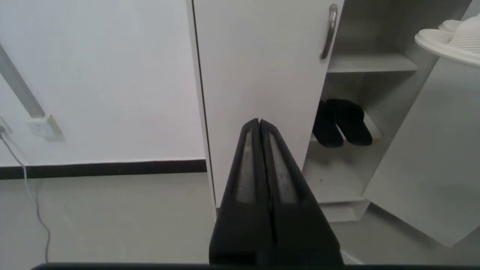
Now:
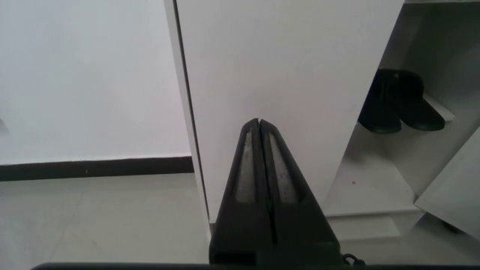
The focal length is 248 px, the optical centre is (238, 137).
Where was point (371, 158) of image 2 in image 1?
[336, 162]
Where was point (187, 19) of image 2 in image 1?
[211, 92]
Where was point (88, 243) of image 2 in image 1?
[126, 223]
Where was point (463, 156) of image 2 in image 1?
[384, 162]
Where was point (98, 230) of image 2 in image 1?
[132, 214]
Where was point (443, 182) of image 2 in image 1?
[376, 179]
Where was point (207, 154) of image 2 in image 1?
[218, 161]
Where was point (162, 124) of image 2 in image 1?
[180, 136]
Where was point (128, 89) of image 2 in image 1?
[158, 111]
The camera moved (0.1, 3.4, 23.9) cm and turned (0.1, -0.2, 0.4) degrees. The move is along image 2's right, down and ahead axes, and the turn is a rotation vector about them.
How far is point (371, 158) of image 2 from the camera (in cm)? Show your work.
Match in image 1: (336, 162)
Lens distortion: small
Without the rotation = (336, 162) rotated by (-0.1, 0.2, -0.4) degrees = (337, 162)
Shift in x = 337 − 371 = -34 px
Pixels from centre = 337 − 238 = 99 px
Depth = (focal length × move right − pixels from centre × move ahead) / shift = (248 × 0.1 − 99 × 23.9) / (-34) = (24.8 − 2366.1) / (-34) = -2341.3 / (-34) = 68.9 cm
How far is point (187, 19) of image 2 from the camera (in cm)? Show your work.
Match in image 1: (211, 92)
Lens distortion: small
Without the rotation = (211, 92) rotated by (-0.1, 0.2, -0.4) degrees = (212, 93)
Shift in y = 93 − 19 = 74 px
Pixels from centre = 93 − 137 = -44 px
Depth = (focal length × move down − pixels from centre × move ahead) / shift = (248 × 3.4 − (-44) × 23.9) / 74 = (843.2 − (-1051.6)) / 74 = 1894.8 / 74 = 25.6 cm
